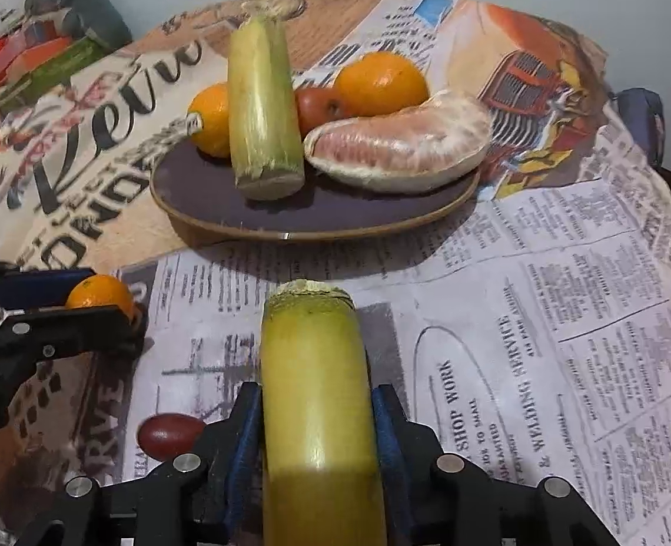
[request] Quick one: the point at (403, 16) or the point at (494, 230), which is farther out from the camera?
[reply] The point at (403, 16)
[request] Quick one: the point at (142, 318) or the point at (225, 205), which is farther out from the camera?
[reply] The point at (225, 205)
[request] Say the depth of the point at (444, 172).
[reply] About 176 mm
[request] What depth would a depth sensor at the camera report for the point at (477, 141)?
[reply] About 172 mm
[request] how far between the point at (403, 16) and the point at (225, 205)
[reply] About 388 mm
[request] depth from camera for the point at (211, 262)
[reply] About 175 mm
